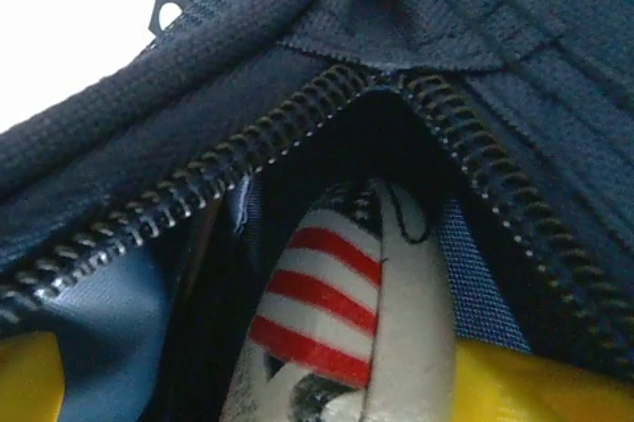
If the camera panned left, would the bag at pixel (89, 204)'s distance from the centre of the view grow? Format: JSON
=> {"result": "no"}
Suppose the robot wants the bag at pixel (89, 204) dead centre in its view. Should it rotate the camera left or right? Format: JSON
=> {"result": "left"}
